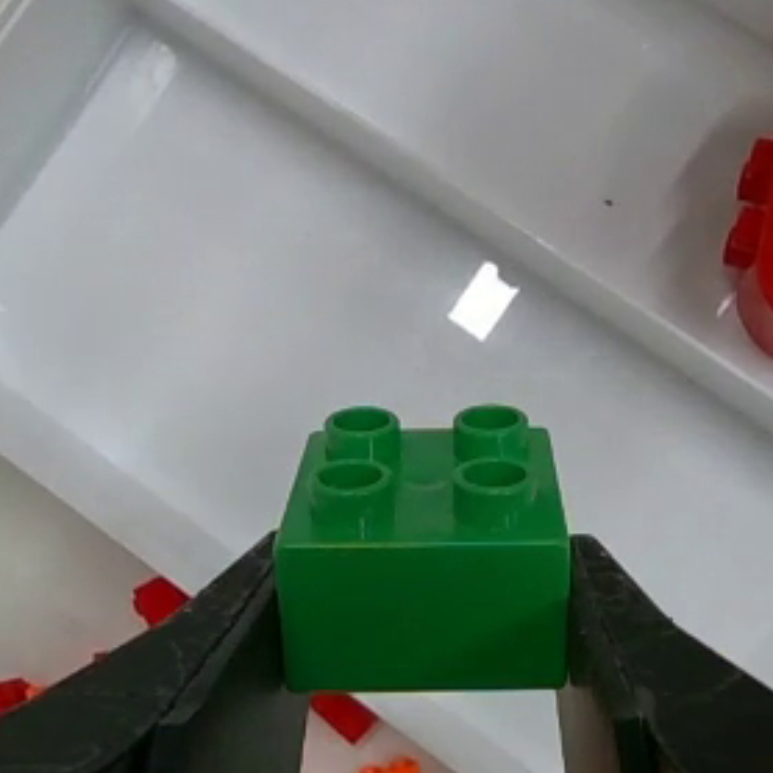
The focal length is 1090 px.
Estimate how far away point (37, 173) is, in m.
0.282
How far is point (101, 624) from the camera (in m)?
0.274
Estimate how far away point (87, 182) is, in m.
0.281
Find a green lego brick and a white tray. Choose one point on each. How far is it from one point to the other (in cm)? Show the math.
Green lego brick: pixel (424, 540), depth: about 11.6 cm
White tray: pixel (373, 101), depth: about 27.5 cm
Gap in the image plane: about 9.8 cm
Depth gap = 27.5 - 11.6 = 15.9 cm
Distance = sqrt(gap in the image plane^2 + depth gap^2) = sqrt(9.8^2 + 15.9^2) = 18.7 cm
